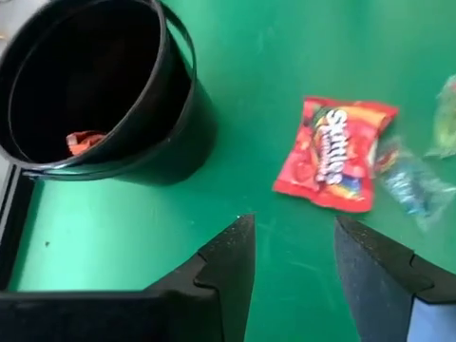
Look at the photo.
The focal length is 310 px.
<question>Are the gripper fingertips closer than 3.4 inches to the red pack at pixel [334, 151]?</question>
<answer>No.</answer>
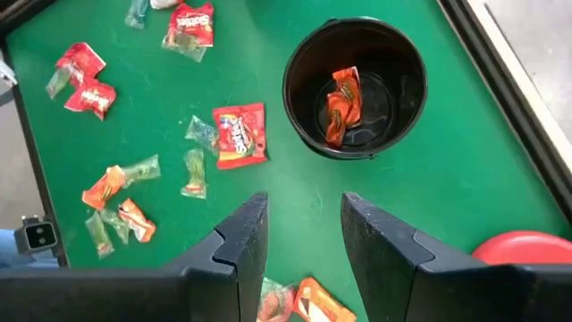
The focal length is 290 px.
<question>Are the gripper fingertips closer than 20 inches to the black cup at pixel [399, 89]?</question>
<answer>Yes.</answer>
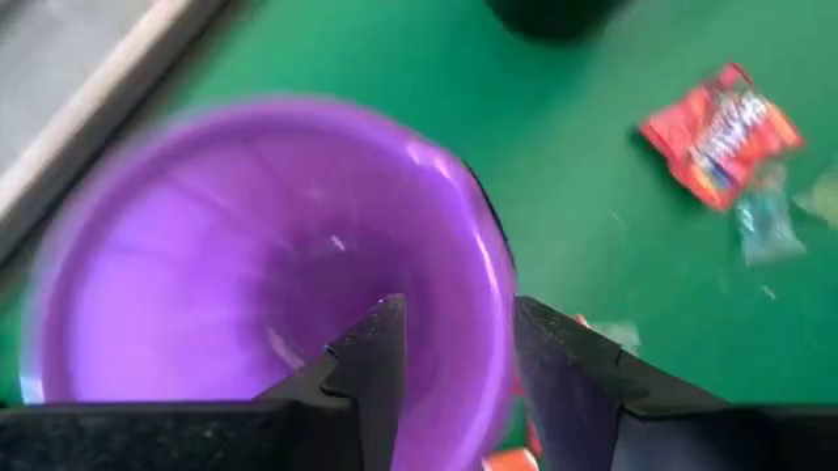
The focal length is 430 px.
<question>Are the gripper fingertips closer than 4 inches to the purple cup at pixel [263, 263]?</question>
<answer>No.</answer>
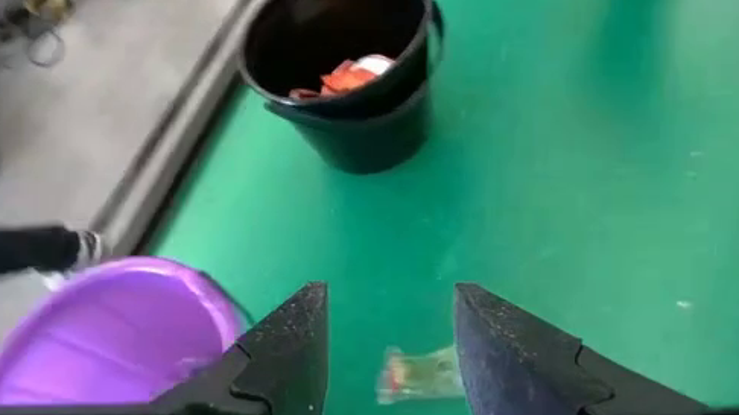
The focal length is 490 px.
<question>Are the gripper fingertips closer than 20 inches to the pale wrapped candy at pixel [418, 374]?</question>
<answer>Yes.</answer>
